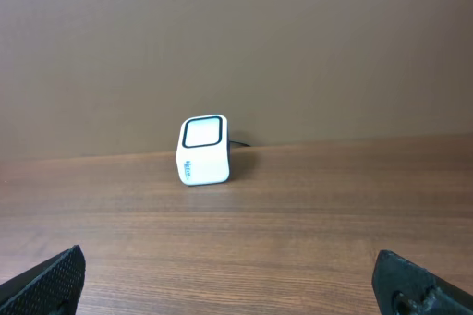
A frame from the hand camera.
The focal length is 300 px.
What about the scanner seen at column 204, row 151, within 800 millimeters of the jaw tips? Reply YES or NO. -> YES
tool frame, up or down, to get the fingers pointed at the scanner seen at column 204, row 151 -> down
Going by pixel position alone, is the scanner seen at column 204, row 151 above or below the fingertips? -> above
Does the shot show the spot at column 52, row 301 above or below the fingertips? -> below
